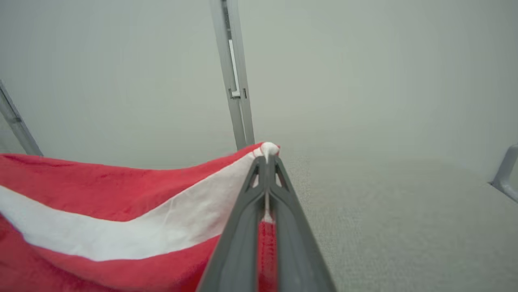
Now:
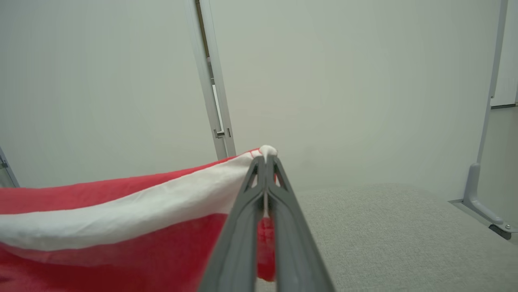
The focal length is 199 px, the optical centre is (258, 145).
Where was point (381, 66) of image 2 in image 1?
[430, 22]
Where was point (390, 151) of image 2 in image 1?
[423, 124]
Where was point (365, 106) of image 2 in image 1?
[403, 70]
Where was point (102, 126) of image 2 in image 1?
[112, 82]
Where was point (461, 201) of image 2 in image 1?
[490, 184]
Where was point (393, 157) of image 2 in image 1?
[425, 132]
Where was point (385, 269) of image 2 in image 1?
[423, 256]
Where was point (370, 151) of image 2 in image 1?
[400, 123]
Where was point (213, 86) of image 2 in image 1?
[229, 41]
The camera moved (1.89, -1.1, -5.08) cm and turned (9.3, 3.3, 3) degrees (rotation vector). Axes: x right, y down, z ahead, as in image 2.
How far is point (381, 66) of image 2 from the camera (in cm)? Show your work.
In image 1: (430, 22)
Lens distortion: too large to triangulate
Depth ~ 67.7 cm
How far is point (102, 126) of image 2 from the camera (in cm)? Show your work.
In image 1: (112, 82)
Lens distortion: small
With the camera's turn undone = (112, 82) rotated by (-9.3, -3.3, -3) degrees = (97, 122)
Disparity in x = 97 - 102 = -5 px, too small to triangulate
Depth ~ 78.3 cm
